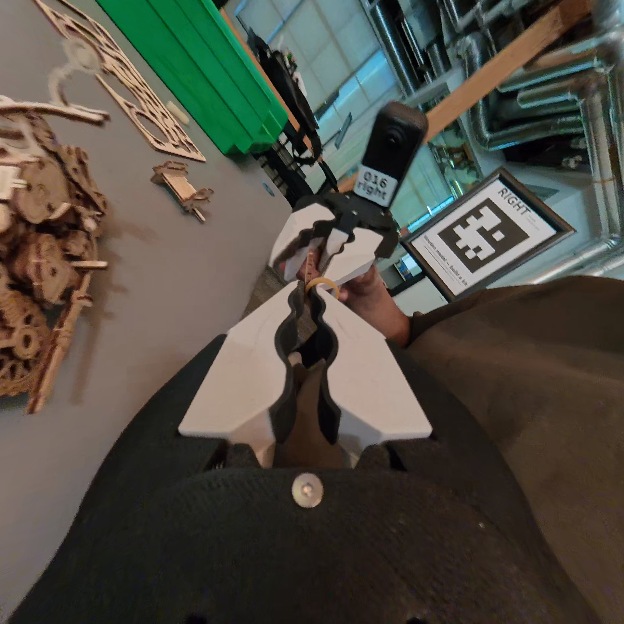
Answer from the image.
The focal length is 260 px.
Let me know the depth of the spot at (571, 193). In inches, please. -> Looks like 94.6 inches.
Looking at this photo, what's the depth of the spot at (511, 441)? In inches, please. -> Around 7.1 inches.
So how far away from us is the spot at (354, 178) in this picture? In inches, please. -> The depth is 102.8 inches.
